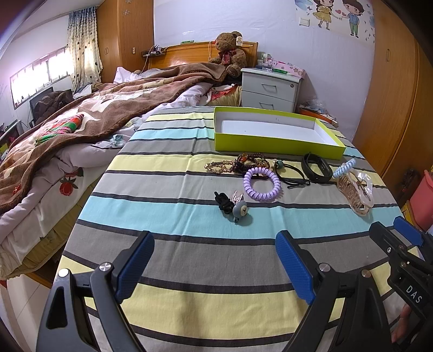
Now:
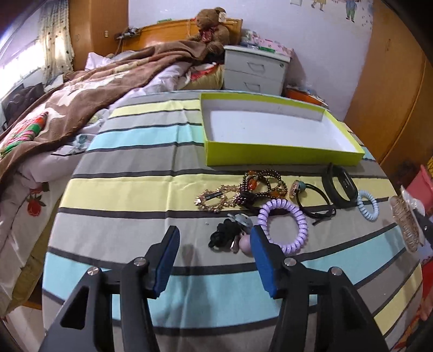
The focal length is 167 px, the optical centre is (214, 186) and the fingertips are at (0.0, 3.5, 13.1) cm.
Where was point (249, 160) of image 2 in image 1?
[245, 149]
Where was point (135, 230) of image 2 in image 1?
[163, 181]
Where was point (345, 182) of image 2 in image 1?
[322, 166]
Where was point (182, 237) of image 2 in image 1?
[194, 185]
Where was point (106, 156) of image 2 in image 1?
[145, 143]
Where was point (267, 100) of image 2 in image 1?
[268, 113]
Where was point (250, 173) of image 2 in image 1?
[243, 154]
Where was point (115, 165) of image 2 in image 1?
[152, 148]
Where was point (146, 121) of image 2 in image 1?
[175, 125]
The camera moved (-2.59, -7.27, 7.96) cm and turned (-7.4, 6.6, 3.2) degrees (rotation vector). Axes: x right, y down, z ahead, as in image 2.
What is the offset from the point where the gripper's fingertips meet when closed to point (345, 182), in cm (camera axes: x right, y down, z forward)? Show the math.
Match in image 1: (322, 166)
Lens distortion: too large to triangulate
Estimated depth ≈ 18.2 cm
Right of the camera ≈ 18.7 cm
Down from the camera ≈ -0.5 cm
From the fingertips = (right, down, depth) - fingertips = (18.7, -0.5, 18.2) - (0.0, 3.5, 13.1) = (18.7, -4.0, 5.1) cm
Between the fingers? no
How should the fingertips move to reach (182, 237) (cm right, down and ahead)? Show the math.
Match in image 1: (194, 185)
Lens distortion: small
Corrected for the turn = (194, 185) rotated by (7.4, -6.6, -3.2) degrees = (173, 165)
Shift in y = 165 - 237 = -72 px
Pixels from centre = 165 - 186 = -21 px
Depth = (focal length * move down - pixels from centre * move ahead) / shift = (167 * (-7.27) - (-21) * 7.96) / (-72) = (-1214.09 - (-167.16)) / (-72) = -1046.93 / (-72) = 14.5 cm
Right of the camera ≈ -2.9 cm
Down from the camera ≈ 4.7 cm
From the fingertips = (right, down, depth) - fingertips = (-2.9, 4.7, 14.5) - (0.0, 3.5, 13.1) = (-2.9, 1.2, 1.4) cm
Between the fingers? maybe
